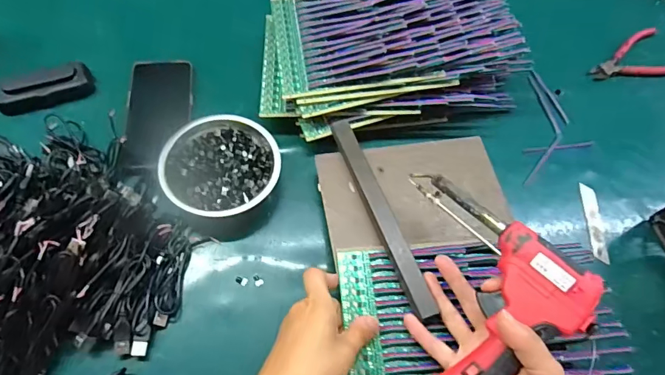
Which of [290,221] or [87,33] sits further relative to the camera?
[87,33]

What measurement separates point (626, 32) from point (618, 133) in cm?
17.7

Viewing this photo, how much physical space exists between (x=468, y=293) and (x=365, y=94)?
252 millimetres

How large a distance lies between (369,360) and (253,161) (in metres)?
0.249

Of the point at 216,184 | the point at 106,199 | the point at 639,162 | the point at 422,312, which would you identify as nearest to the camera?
the point at 422,312

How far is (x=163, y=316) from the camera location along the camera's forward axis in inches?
16.66

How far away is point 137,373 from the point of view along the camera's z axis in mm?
407

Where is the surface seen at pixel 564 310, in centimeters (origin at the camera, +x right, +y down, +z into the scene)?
(17.6, 9.3, 33.0)

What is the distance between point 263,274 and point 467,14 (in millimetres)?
393

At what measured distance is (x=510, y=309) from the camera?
0.346m

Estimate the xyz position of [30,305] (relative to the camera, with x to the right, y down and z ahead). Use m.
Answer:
(-0.265, 0.103, 0.382)

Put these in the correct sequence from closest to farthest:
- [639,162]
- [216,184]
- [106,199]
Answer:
[106,199]
[216,184]
[639,162]

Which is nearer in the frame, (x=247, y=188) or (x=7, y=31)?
(x=247, y=188)

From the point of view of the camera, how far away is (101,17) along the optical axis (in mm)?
602

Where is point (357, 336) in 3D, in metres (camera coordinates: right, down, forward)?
(0.022, 0.131, 0.383)

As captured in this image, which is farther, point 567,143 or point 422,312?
point 567,143

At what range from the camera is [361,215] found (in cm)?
46.9

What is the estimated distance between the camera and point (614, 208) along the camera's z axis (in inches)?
20.75

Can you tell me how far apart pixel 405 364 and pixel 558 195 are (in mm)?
294

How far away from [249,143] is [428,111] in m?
0.235

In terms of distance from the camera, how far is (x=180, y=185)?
1.549 ft

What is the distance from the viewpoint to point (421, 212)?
1.547 feet

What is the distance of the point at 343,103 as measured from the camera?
51.3cm
